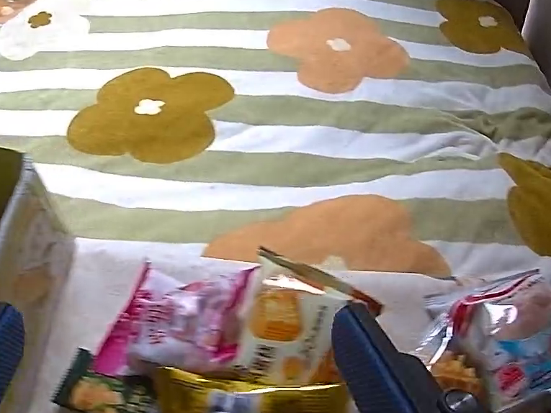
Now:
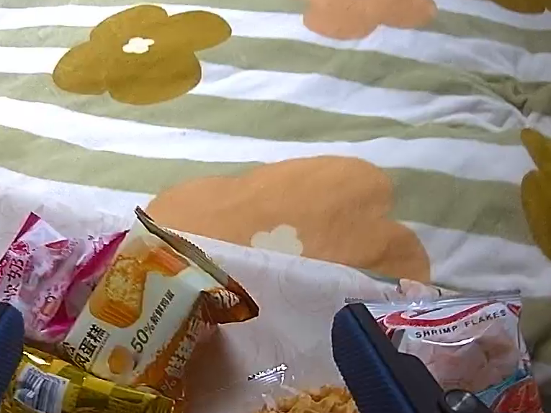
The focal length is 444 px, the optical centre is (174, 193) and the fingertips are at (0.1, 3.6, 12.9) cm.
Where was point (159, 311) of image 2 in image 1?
[318, 321]
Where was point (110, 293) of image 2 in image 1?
[268, 317]
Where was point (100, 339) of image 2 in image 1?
[270, 355]
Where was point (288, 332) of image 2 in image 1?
[390, 326]
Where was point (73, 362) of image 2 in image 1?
[247, 379]
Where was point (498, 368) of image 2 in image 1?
[550, 311]
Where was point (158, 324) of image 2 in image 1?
[320, 332]
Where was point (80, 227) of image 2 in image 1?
[194, 272]
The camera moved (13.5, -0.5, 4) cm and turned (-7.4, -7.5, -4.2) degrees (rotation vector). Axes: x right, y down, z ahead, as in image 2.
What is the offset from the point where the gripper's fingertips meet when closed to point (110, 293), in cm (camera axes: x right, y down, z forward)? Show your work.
Match in image 1: (268, 317)
Lens distortion: small
With the camera's turn undone = (268, 317) rotated by (7.4, 7.5, 4.2) degrees = (320, 269)
Disparity in x = 320 - 110 = 210 px
Pixels from centre = 320 - 174 = 146 px
Depth = (focal length · move right - pixels from centre · move ahead) / disparity = (444 · 13.5 - 146 · 4) / 210 = (5994 - 584) / 210 = 5410 / 210 = 25.8 cm
Right of the camera ≈ -3.8 cm
Down from the camera ≈ 6.0 cm
From the fingertips = (right, down, depth) - fingertips = (-3.8, 6.0, 25.8) - (0.1, 3.6, 12.9) = (-3.9, 2.4, 12.9) cm
Between the fingers? no
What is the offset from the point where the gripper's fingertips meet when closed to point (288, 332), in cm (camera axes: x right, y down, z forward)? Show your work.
Match in image 1: (390, 326)
Lens distortion: too large to triangulate
Estimated depth ≈ 25.9 cm
Right of the camera ≈ 7.1 cm
Down from the camera ≈ 8.6 cm
From the fingertips = (right, down, depth) - fingertips = (7.1, 8.6, 25.9) - (0.1, 3.6, 12.9) = (7.0, 5.0, 13.0) cm
Between the fingers? no
